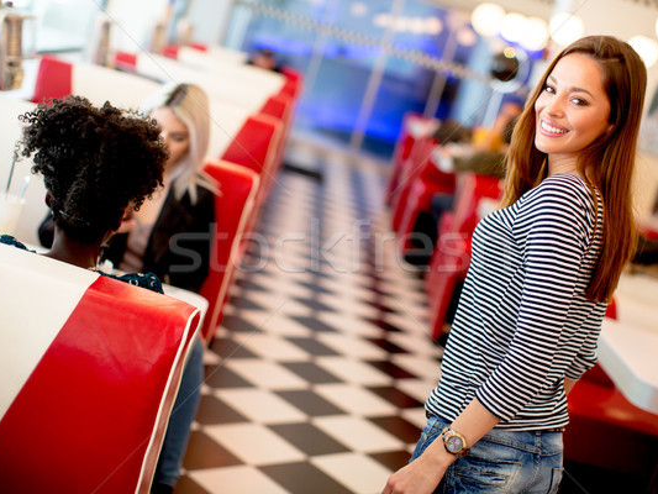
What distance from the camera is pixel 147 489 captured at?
1235 millimetres

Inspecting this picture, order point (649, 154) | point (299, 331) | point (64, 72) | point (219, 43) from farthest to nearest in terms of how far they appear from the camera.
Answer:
point (219, 43), point (649, 154), point (299, 331), point (64, 72)

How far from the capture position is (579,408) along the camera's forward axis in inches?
93.0

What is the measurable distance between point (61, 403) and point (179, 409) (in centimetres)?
101

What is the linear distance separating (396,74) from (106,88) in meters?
7.95

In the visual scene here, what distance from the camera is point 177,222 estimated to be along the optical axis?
226 centimetres

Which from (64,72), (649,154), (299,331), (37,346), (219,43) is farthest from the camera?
(219,43)

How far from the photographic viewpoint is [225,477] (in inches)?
90.4

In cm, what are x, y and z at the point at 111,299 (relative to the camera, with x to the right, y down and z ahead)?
(-33, 8, 108)

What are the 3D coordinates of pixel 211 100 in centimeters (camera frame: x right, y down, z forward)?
(-57, -71, 351)

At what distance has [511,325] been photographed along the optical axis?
112cm

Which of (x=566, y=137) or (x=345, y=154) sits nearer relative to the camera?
(x=566, y=137)

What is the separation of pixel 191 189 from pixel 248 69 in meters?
4.16

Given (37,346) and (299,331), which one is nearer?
(37,346)

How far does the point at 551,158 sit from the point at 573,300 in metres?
0.26

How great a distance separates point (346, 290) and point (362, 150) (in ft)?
21.0

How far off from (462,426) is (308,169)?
7409 millimetres

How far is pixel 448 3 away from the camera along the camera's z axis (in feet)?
31.4

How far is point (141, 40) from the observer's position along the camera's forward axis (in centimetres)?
532

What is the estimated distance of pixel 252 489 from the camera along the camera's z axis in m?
2.27

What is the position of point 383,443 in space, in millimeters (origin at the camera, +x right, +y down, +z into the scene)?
(212, 767, 2804)

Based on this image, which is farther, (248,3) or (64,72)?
(248,3)

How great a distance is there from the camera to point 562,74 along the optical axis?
1.18m
